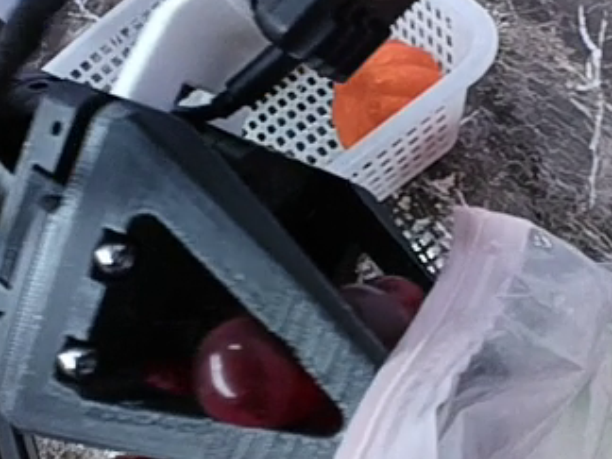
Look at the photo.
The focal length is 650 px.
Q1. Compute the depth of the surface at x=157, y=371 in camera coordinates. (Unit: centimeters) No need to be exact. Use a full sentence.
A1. The surface at x=157, y=371 has a depth from the camera of 13 cm.

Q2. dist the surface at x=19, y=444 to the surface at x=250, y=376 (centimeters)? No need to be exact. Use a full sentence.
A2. The distance separating the surface at x=19, y=444 and the surface at x=250, y=376 is roughly 43 cm.

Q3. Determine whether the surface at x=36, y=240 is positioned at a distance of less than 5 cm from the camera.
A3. nope

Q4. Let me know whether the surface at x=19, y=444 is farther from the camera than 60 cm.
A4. nope

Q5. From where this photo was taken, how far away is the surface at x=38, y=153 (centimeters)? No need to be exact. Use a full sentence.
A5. Along the camera's viewing axis, the surface at x=38, y=153 is 12 cm out.

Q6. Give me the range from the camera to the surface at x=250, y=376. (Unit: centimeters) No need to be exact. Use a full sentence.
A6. The surface at x=250, y=376 is at a depth of 11 cm.

